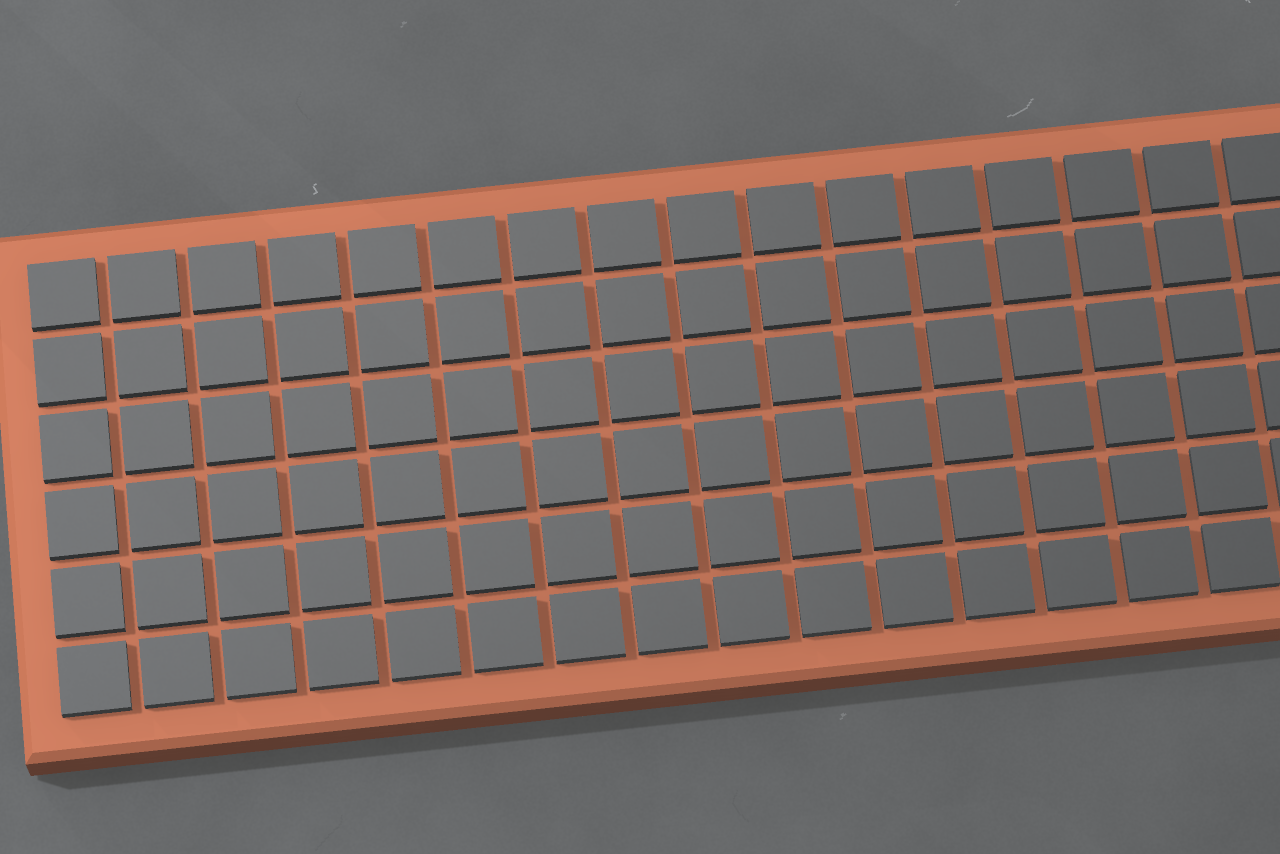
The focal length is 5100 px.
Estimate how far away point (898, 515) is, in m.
1.182
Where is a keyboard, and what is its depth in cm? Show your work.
Position in the image: (643, 438)
Endpoints: (624, 172), (680, 704)
Apparent span = sqrt((680 - 624)^2 + (704 - 172)^2) = 535 px
Real span: about 13.1 cm
Distance = focal length * real span / apparent span = 5100 * 13.1 / 535 = 124.9 cm
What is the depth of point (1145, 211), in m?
1.210
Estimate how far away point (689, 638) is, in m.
1.172
